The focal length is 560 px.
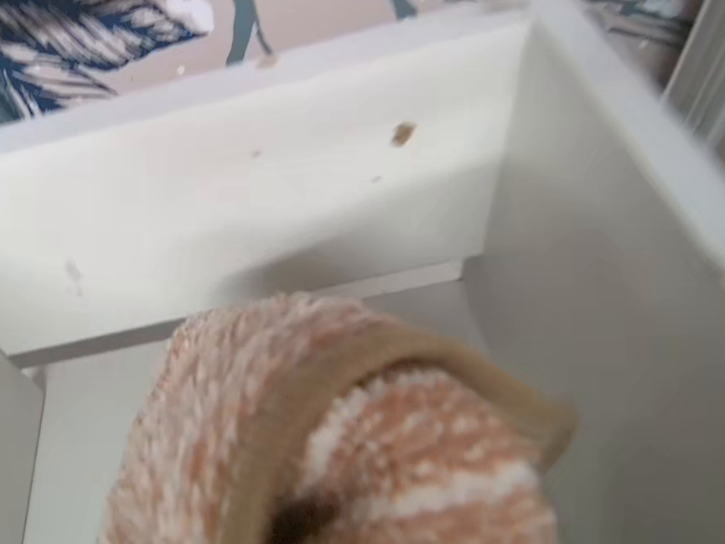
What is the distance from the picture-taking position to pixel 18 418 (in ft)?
0.62

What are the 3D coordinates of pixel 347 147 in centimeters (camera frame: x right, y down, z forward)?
(-0.6, -3.2, 16.3)

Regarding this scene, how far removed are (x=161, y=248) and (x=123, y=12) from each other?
1.028 ft

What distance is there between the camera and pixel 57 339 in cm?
18.8

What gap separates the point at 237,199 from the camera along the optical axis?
0.540 ft

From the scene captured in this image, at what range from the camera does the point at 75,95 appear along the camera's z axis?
0.43 metres

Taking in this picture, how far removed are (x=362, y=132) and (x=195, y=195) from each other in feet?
0.16

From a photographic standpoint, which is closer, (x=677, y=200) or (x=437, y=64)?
(x=677, y=200)

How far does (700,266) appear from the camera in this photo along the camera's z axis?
4.62 inches

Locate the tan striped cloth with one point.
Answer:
(342,497)

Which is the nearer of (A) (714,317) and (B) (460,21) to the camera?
(A) (714,317)

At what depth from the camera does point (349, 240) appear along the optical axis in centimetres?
19.1

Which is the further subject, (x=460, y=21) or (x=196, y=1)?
(x=196, y=1)

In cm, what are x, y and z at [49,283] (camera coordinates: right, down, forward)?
(-10.3, 0.3, 16.7)

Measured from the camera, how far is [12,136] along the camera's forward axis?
13.5cm

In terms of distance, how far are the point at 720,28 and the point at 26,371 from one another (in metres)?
0.57

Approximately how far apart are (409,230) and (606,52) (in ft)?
0.24

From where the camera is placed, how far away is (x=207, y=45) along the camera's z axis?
17.48 inches
